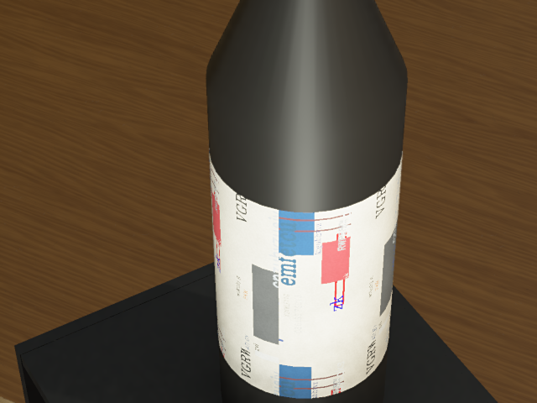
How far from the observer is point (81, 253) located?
2300mm

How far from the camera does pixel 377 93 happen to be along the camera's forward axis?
518 millimetres

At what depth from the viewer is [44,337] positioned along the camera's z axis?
693 mm

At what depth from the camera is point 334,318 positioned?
582 mm

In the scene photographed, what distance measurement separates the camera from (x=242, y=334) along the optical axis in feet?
1.974

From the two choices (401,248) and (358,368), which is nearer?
(358,368)

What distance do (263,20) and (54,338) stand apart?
0.818 feet

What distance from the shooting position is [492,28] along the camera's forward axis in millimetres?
2723

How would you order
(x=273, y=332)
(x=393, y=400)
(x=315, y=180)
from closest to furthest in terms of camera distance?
1. (x=315, y=180)
2. (x=273, y=332)
3. (x=393, y=400)

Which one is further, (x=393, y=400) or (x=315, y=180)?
(x=393, y=400)

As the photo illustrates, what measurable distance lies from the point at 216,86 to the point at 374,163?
0.214 feet

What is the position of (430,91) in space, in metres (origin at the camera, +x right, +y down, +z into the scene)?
(0.291, -0.199, 2.590)

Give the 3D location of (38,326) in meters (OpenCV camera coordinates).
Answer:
(-0.350, 0.190, 2.187)

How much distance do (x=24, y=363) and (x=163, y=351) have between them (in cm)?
6.6

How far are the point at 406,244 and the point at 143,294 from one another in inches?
63.78

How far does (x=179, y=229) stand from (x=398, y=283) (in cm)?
36.9

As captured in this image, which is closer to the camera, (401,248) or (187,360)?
(187,360)

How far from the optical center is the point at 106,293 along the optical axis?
2.236 metres

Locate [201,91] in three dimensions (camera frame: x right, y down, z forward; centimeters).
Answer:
(-12.0, -19.7, 259.3)

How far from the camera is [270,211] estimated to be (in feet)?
1.777

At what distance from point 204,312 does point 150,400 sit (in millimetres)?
59

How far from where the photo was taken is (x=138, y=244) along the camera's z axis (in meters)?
2.312

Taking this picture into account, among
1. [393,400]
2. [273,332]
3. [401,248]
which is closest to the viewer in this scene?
[273,332]
